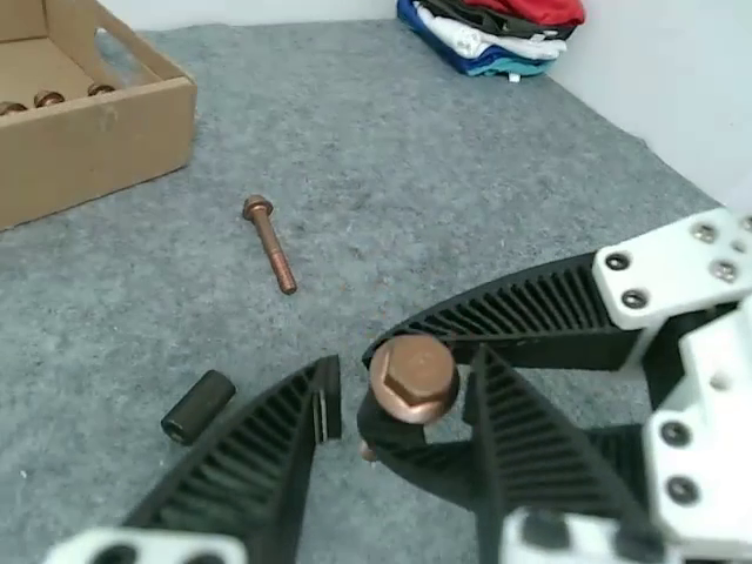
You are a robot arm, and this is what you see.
Tell me the width of the copper bolt in the real world. (in cm) Tell me briefly. Answer: Close to 2.1 centimetres.
